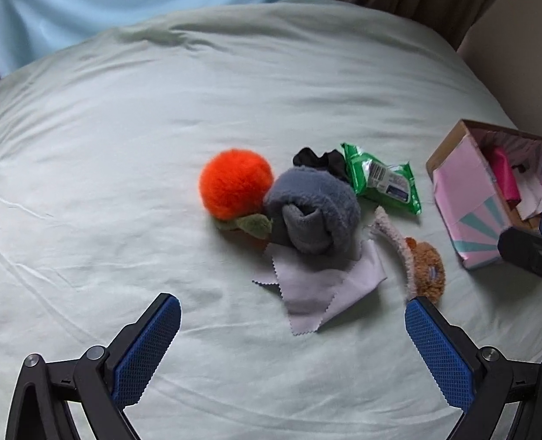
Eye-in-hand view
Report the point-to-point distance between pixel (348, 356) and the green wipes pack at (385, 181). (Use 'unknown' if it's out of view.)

194 mm

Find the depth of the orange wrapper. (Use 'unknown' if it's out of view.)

unknown

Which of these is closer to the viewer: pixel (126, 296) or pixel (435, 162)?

pixel (126, 296)

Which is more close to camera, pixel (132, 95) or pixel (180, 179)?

pixel (180, 179)

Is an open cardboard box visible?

yes

